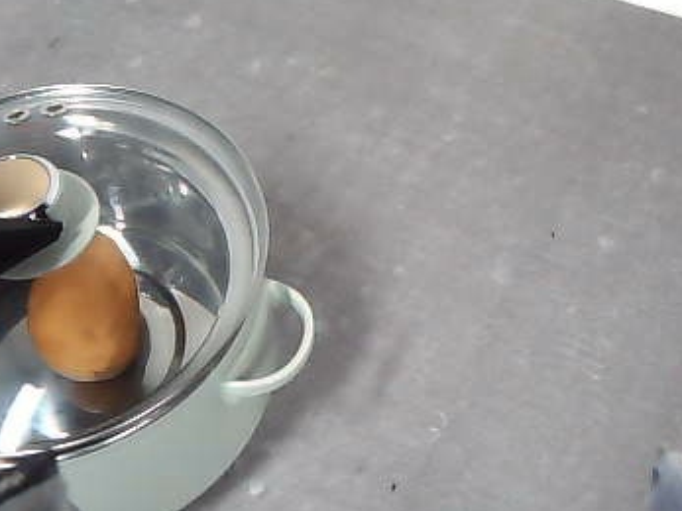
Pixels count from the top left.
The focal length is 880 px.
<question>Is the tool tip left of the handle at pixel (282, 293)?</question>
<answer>no</answer>
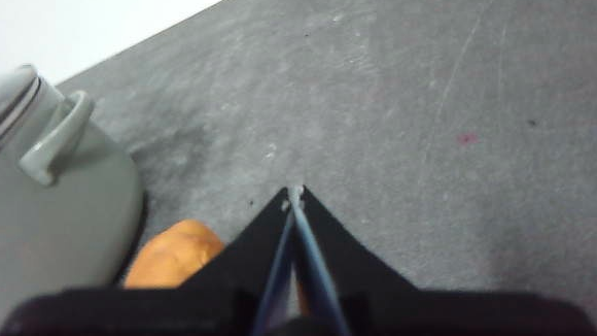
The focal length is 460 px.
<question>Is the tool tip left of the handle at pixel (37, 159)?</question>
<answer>no</answer>
